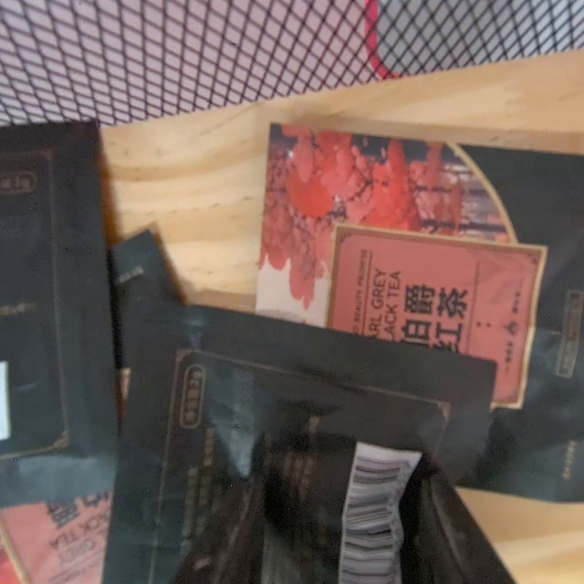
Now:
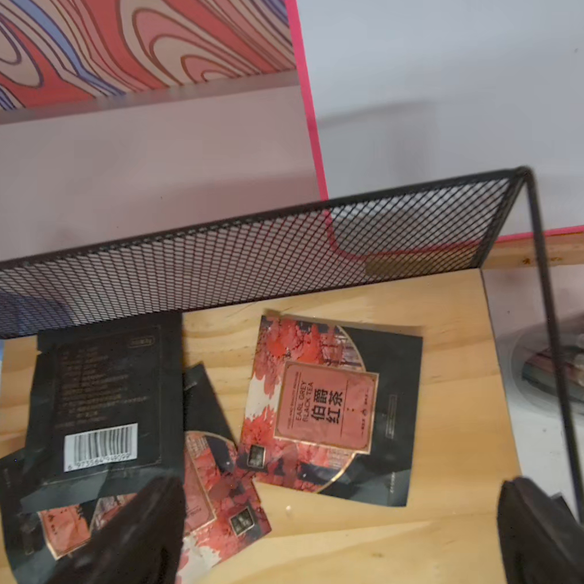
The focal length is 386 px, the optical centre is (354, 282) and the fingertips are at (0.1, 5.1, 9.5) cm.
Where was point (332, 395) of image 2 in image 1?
[444, 296]
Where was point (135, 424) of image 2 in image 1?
[0, 365]
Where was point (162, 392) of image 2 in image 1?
[62, 295]
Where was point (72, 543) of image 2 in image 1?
out of view
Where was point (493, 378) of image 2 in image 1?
out of view
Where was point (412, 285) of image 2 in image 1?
out of view
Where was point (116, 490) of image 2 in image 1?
out of view
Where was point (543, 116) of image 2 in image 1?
out of view
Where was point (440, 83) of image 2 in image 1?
out of view
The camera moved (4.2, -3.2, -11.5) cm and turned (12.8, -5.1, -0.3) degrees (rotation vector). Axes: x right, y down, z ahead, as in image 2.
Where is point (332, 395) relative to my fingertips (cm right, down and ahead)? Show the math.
Same point in image 1: (444, 296)
Lens distortion: small
Without the rotation = (444, 296) rotated by (-12.8, 5.1, 0.3) degrees = (485, 387)
Disparity in x = 485 − 332 = 153 px
Pixels from centre = 485 − 354 = 131 px
Depth = (focal length × move right − pixels from centre × move ahead) / disparity = (386 × 4.2 − 131 × (-11.5)) / 153 = (1621.2 − (-1506.5)) / 153 = 3127.7 / 153 = 20.4 cm
Right of the camera ≈ -1.2 cm
Down from the camera ≈ 5.6 cm
Offset = (right, down, depth) − fingertips = (-1.2, 5.6, 20.4) − (0.1, 5.1, 9.5) = (-1.3, 0.5, 10.9) cm
If I closed now, would that point be between the fingertips? no
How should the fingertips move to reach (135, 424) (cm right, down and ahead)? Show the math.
Same point in image 1: (0, 365)
Lens distortion: small
Without the rotation = (0, 365) rotated by (-12.8, 5.1, 0.3) degrees = (36, 449)
Disparity in x = 36 − 135 = -99 px
Pixels from centre = 36 − 354 = -318 px
Depth = (focal length × move right − pixels from centre × move ahead) / disparity = (386 × 4.2 − (-318) × (-11.5)) / (-99) = (1621.2 − 3657) / (-99) = -2035.8 / (-99) = 20.6 cm
Right of the camera ≈ -11.7 cm
Down from the camera ≈ 7.1 cm
Offset = (right, down, depth) − fingertips = (-11.7, 7.1, 20.6) − (0.1, 5.1, 9.5) = (-11.8, 2.0, 11.1) cm
If I closed now, would that point be between the fingertips? no
